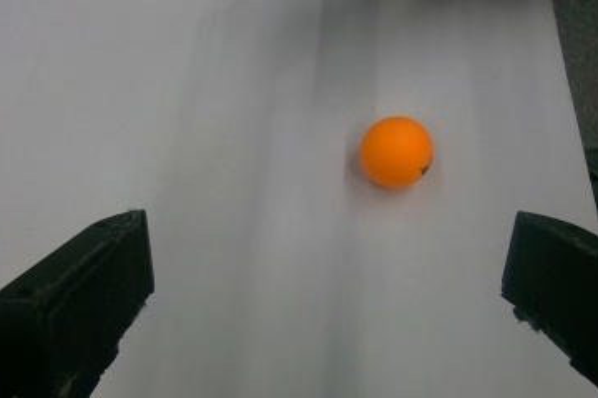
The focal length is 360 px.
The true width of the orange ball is 3.8 cm.
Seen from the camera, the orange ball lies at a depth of 18.9 cm.
